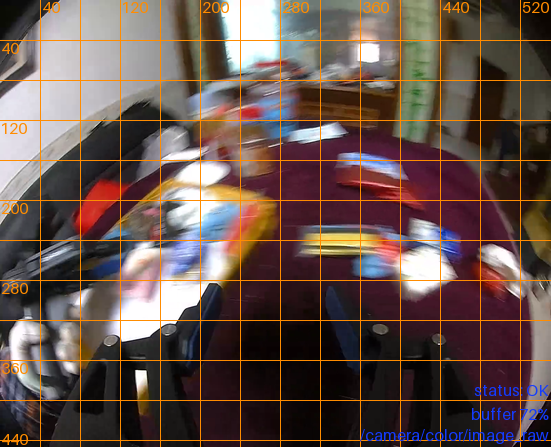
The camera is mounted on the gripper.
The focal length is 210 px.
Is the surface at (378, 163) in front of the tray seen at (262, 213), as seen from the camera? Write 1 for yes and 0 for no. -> 0
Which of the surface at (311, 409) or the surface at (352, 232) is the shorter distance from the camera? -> surface at (311, 409)
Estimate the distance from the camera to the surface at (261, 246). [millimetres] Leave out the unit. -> 281
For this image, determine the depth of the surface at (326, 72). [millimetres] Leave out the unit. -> 929
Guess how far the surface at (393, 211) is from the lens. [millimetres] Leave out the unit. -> 315
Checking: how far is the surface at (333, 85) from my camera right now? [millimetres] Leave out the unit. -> 924
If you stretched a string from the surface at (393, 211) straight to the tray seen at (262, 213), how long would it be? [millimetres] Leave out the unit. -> 222
